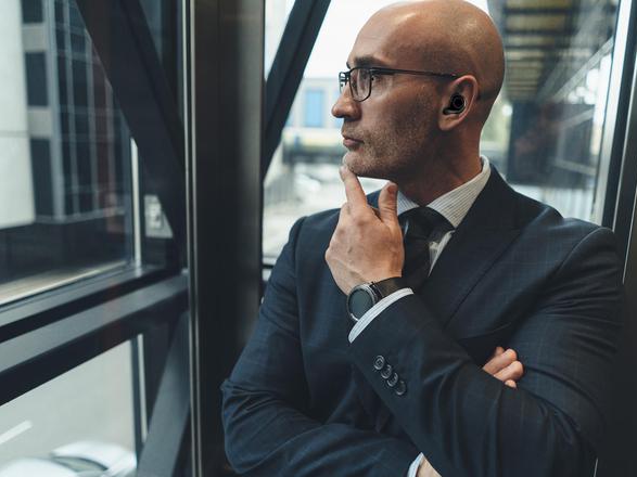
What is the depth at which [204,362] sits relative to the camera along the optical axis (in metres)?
1.69

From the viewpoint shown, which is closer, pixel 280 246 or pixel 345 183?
pixel 345 183

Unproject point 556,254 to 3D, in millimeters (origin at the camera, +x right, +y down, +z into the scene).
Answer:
(391, 26, 879)

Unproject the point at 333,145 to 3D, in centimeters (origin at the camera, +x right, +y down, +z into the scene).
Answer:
(5, -33, 187)

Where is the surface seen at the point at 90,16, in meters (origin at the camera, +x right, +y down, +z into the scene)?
(-0.59, -0.57, 1.34)

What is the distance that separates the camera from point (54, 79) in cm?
161

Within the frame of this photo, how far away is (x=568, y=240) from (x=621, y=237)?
0.55 meters

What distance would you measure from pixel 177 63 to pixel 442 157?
3.76 feet

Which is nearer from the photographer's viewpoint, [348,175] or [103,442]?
[348,175]

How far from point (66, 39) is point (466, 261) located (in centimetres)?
135

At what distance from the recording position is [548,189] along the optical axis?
5.44ft

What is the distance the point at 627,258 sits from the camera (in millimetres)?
1311

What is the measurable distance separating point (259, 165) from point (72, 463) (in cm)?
119

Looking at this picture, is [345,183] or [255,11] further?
[255,11]

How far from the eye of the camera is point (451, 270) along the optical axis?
926 millimetres

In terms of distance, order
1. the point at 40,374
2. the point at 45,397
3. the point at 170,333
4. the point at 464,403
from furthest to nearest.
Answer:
the point at 170,333 > the point at 45,397 > the point at 40,374 > the point at 464,403

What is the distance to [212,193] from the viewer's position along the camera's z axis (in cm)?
164

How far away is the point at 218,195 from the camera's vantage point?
1.67 meters

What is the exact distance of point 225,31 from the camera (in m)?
1.58

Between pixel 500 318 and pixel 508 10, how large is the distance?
1.03 meters

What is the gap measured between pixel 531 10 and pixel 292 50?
700mm

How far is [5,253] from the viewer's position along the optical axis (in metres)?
1.42

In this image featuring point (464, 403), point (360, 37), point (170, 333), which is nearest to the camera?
point (464, 403)
